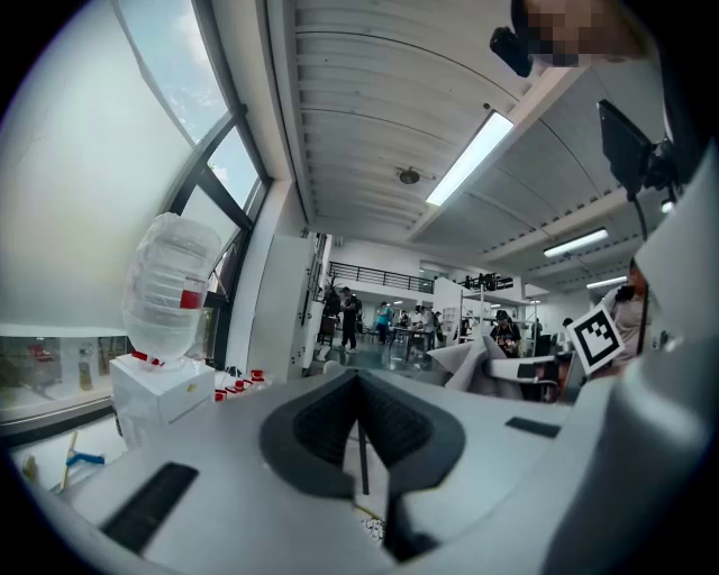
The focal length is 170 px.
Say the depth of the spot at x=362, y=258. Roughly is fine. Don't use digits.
Fourteen feet.
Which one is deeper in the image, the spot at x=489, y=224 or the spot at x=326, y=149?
The spot at x=489, y=224.
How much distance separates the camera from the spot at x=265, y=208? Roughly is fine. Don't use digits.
Five feet.
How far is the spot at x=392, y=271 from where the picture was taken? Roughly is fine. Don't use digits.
Fourteen feet.
